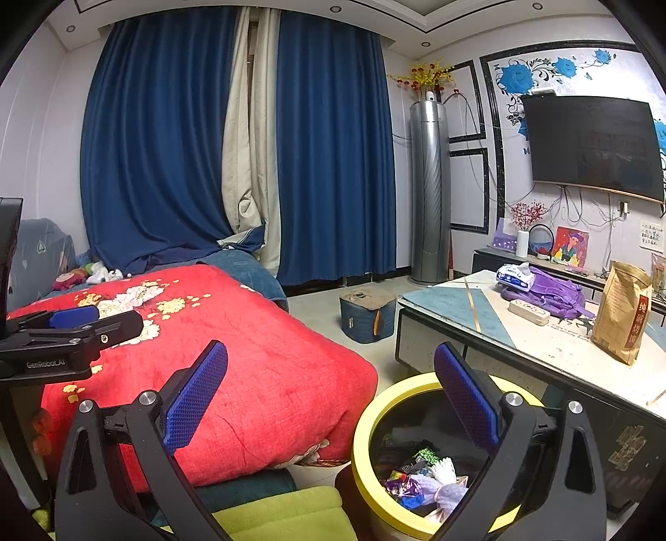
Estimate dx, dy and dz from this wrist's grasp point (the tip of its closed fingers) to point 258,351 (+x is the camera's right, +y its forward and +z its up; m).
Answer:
(-0.095, 0.183, -0.064)

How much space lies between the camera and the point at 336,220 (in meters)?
2.120

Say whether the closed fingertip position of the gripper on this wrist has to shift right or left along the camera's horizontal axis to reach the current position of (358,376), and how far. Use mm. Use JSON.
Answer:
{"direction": "right", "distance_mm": 33}

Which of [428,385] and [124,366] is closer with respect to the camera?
[124,366]

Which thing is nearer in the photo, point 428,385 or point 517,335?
point 428,385

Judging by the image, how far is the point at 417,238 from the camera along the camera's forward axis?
7.596 feet

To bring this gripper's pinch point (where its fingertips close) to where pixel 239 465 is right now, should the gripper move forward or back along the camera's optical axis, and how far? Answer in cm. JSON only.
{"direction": "forward", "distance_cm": 5.4}

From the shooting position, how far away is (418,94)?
216.7cm

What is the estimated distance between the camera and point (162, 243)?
1.441 m

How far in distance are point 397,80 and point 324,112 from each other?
1059mm

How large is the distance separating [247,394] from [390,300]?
123.6cm

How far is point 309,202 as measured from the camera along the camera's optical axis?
1954mm

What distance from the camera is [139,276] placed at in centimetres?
64.3

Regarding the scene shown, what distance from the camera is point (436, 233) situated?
2186 mm

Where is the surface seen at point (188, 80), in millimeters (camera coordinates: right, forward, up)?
(-1057, 1260, 1433)

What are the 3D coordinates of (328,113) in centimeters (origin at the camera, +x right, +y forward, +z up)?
(-2.5, 181.7, 131.9)

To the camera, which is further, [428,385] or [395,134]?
[395,134]

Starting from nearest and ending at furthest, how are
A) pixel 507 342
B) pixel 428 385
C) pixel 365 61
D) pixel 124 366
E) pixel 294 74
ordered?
pixel 124 366 → pixel 428 385 → pixel 507 342 → pixel 294 74 → pixel 365 61

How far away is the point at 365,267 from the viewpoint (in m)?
2.350

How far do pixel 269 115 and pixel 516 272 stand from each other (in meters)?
1.860

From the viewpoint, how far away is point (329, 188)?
200.3cm

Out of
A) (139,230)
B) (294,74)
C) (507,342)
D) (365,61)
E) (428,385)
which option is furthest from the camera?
(365,61)

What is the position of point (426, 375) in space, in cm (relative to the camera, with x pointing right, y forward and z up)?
(14.4, 34.7, -15.4)

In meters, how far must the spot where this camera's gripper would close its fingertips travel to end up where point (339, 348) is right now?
0.230

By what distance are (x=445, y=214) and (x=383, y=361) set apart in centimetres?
158.2

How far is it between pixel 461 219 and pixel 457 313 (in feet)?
6.042

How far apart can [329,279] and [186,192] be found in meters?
1.369
